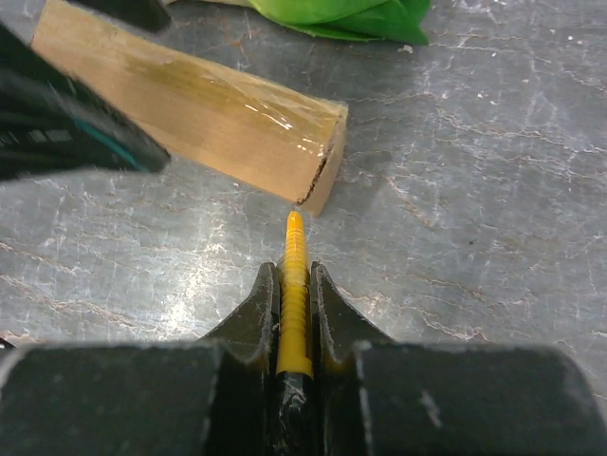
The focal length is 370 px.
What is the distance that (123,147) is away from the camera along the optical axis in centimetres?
13.1

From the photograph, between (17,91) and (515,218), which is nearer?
(17,91)

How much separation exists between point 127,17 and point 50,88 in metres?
0.097

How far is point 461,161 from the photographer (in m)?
0.271

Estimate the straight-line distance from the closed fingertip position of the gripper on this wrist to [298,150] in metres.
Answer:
0.067

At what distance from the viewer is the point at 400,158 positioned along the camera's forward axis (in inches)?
10.81

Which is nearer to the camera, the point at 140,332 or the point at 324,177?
the point at 324,177

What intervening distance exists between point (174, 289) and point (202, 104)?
0.497 feet

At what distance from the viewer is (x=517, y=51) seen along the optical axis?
272 millimetres

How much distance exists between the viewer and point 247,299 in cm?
10.7

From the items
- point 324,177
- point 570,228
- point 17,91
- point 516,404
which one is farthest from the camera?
point 570,228

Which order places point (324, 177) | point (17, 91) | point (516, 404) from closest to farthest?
1. point (516, 404)
2. point (17, 91)
3. point (324, 177)

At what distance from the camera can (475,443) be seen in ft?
0.097

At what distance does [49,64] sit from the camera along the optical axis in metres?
0.100

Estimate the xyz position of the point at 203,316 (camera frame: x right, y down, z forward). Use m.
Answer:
(-0.074, 0.067, 0.280)

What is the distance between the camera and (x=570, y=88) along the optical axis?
26.7cm

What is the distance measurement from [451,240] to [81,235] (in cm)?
28.6

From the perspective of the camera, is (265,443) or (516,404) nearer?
(516,404)

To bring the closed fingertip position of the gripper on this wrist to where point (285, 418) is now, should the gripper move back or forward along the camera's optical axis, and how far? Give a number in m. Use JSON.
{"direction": "back", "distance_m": 0.071}

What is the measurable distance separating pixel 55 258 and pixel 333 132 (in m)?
0.249

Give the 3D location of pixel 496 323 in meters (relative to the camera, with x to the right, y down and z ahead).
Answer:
(0.138, 0.067, 0.261)

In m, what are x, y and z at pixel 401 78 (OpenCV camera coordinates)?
(0.075, -0.113, 0.278)

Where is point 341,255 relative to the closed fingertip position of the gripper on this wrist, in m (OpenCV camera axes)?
(0.032, 0.001, 0.125)

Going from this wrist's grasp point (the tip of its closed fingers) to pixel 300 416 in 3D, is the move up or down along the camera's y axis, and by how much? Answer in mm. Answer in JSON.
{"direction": "down", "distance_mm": 22}

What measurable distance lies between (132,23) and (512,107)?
10.01 inches

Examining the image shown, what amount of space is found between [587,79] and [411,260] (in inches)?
7.24

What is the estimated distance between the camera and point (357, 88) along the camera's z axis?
281 millimetres
